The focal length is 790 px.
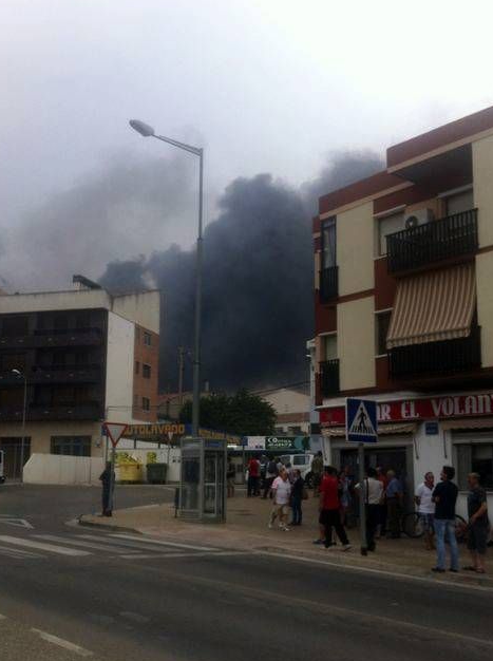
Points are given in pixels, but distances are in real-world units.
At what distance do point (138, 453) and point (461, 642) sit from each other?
4671cm

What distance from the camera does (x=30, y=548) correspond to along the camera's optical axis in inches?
599

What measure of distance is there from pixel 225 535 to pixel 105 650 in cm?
1284

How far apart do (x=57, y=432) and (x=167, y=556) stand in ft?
179

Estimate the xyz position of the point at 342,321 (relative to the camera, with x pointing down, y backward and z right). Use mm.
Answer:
(-277, -24925, 3024)

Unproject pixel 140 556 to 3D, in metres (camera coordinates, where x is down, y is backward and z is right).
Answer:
(4.19, -14.42, -1.95)

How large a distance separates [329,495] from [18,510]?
50.7 ft

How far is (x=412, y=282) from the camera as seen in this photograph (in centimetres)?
2237

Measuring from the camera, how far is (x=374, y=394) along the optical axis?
23.3m

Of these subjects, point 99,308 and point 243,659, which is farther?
point 99,308

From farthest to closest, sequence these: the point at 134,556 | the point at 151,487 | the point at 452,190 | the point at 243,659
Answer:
the point at 151,487
the point at 452,190
the point at 134,556
the point at 243,659

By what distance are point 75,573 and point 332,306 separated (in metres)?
15.5

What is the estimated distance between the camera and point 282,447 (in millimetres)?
59226

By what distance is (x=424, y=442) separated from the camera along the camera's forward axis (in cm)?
2117

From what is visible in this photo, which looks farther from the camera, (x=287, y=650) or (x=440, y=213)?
(x=440, y=213)

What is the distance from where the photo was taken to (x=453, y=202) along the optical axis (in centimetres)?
2208

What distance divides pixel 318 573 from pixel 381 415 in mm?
10018

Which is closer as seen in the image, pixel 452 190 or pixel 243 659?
pixel 243 659

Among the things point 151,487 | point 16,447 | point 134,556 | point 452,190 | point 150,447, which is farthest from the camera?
point 16,447

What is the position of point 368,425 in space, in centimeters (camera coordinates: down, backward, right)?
(192, -1601, 249)

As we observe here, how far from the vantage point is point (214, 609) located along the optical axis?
9.18m

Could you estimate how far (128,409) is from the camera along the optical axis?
70849 mm

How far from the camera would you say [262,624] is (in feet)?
27.5
